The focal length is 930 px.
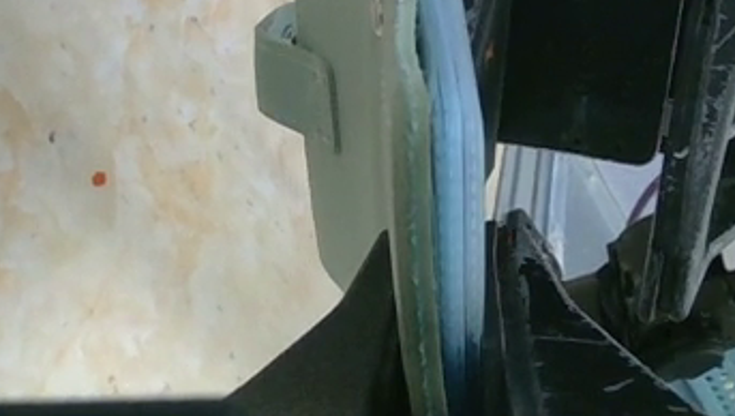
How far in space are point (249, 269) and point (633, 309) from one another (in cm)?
24.1

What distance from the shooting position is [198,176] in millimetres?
376

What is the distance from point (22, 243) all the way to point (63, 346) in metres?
0.03

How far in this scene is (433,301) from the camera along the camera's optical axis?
10.7 centimetres

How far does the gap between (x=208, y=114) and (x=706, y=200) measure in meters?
0.27

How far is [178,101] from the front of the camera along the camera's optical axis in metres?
0.38

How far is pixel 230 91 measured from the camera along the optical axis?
0.41m

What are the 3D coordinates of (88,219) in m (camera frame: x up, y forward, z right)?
(-0.003, 0.320, -0.092)

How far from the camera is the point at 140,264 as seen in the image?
0.34 meters

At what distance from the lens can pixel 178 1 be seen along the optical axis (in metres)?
0.40

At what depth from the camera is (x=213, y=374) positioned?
35.0 cm

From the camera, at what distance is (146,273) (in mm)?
336

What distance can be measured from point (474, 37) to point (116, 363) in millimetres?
188

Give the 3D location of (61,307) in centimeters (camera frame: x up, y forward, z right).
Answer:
(-3.0, 30.1, -9.4)

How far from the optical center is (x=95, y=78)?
34.1 centimetres

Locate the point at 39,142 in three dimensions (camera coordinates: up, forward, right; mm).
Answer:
(22, 312, -106)
